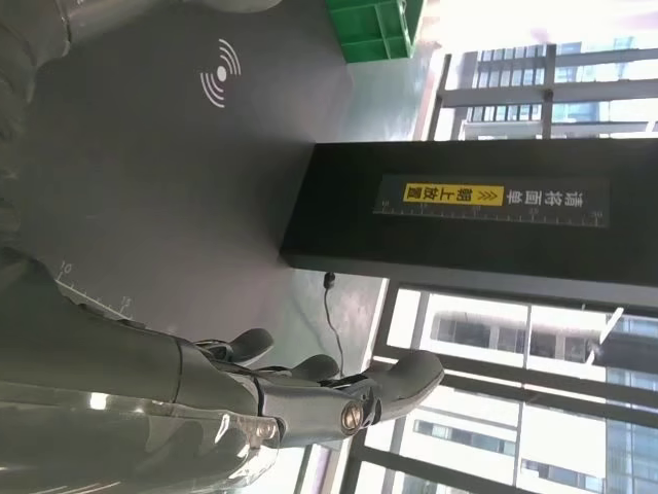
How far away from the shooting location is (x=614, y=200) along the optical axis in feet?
0.794

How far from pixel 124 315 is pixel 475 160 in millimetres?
225

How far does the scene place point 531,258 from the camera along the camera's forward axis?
246 mm

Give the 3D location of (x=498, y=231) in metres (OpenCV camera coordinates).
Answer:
(0.098, -0.009, 0.259)

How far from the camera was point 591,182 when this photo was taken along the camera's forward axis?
0.825ft

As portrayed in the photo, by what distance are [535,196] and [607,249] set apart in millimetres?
49

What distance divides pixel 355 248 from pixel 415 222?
4.2cm

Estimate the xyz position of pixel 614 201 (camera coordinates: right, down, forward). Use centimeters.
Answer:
(15.6, -2.5, 24.2)

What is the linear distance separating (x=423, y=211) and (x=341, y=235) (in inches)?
2.18

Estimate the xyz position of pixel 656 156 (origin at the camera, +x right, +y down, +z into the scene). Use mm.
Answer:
(180, -50, 245)

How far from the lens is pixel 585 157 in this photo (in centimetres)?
26.0

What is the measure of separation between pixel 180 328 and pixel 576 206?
22.6 centimetres

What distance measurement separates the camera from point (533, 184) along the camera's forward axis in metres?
0.264

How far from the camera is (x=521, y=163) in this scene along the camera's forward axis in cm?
27.4

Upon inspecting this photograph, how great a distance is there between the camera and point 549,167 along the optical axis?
10.45 inches

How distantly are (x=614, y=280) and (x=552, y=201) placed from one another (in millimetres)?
55

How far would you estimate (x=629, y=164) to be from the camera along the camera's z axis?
248 millimetres

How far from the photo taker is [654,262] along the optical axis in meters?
0.222
